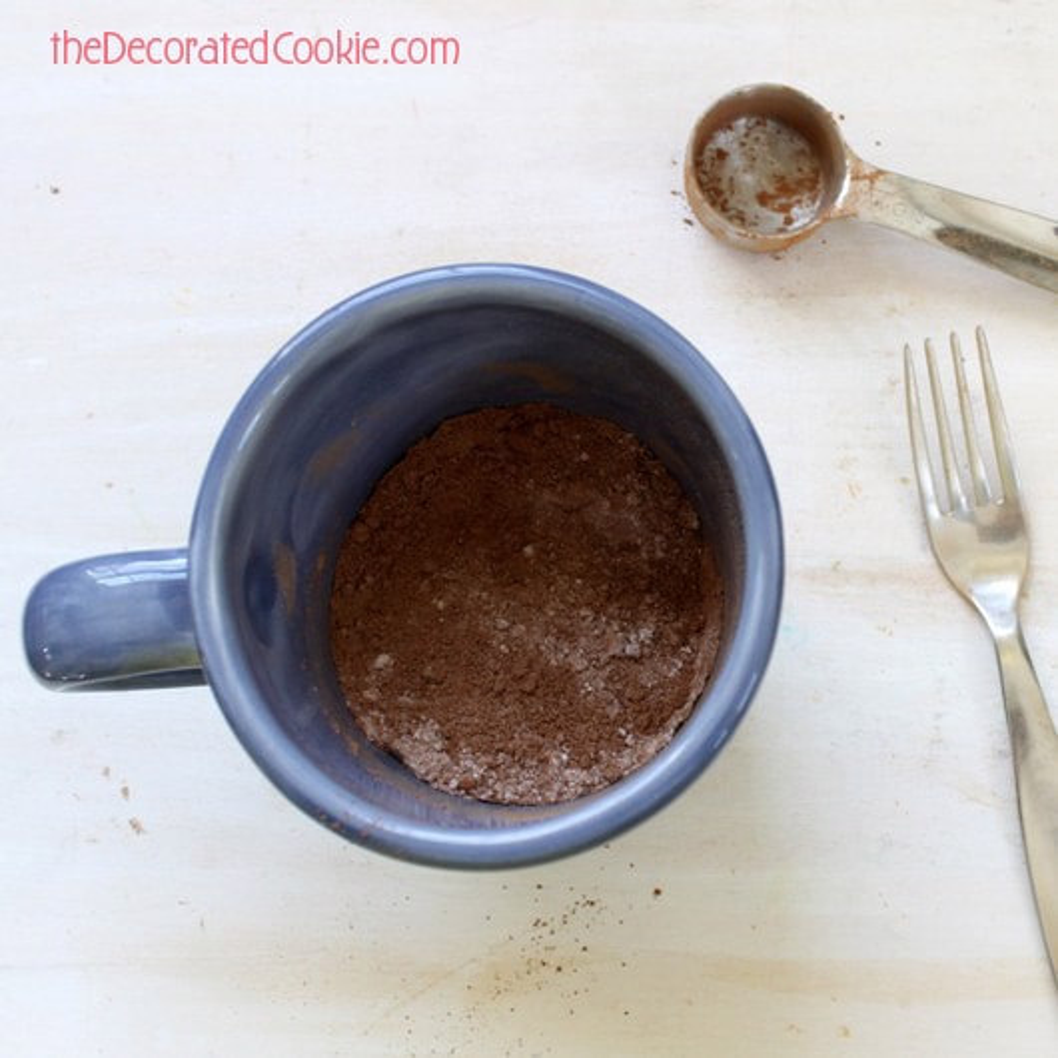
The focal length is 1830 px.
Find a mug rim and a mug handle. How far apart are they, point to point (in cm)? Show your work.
Mug rim: pixel (585, 809), depth ≈ 29.9 cm
Mug handle: pixel (114, 623), depth ≈ 31.2 cm
Gap in the image plane ≈ 8.5 cm
Depth gap = 31.2 - 29.9 = 1.3 cm
Total distance = √(gap in the image plane² + depth gap²) = √(8.5² + 1.3²) = 8.6 cm
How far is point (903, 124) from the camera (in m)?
0.390
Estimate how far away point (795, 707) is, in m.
0.370
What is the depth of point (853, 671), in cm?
37.1
